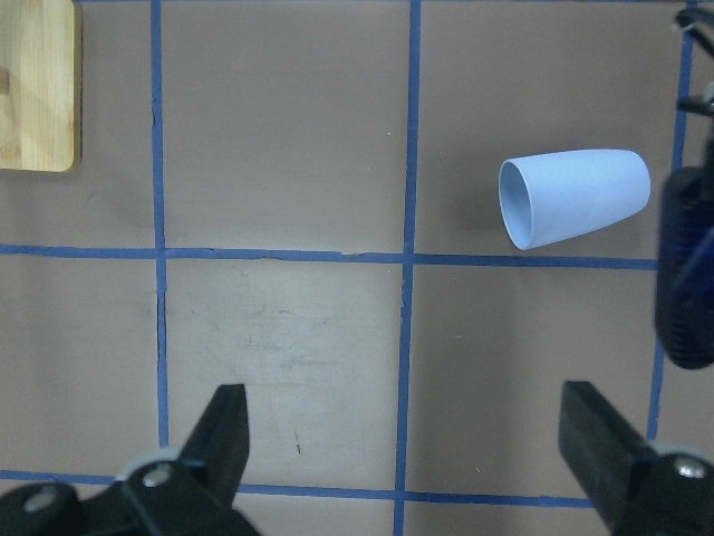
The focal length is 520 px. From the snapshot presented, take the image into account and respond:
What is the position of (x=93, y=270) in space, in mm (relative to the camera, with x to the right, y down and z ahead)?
(-267, 5, 510)

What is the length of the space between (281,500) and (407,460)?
0.445 ft

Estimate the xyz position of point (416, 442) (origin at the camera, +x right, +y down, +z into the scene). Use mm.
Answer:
(50, 175, 515)

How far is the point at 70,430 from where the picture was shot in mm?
531

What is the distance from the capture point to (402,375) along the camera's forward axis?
19.98 inches

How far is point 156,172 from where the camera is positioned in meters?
0.49

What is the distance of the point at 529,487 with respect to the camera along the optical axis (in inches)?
20.30

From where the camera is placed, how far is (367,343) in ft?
1.66

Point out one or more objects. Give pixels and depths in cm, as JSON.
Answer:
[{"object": "cup", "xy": [586, 197], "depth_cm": 41.5}]

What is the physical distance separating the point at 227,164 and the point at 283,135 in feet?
0.20

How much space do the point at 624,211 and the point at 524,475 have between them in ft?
0.89

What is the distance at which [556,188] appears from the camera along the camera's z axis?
16.34 inches

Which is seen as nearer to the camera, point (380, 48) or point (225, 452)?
point (225, 452)

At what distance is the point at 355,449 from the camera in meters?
0.52

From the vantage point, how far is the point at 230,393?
13.5cm

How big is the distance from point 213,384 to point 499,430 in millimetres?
285

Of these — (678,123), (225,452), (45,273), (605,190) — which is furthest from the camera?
(45,273)

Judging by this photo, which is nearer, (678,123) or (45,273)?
(678,123)
